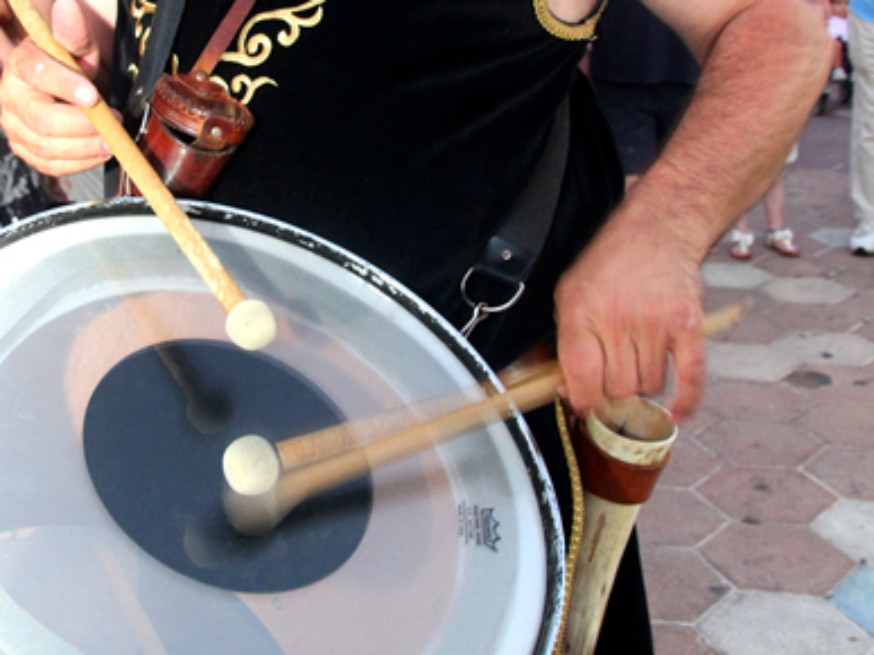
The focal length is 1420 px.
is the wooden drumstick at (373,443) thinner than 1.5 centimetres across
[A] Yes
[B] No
B
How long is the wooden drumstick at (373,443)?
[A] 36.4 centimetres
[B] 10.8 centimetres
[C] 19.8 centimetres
A
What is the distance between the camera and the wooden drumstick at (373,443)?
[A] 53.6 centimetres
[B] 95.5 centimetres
B
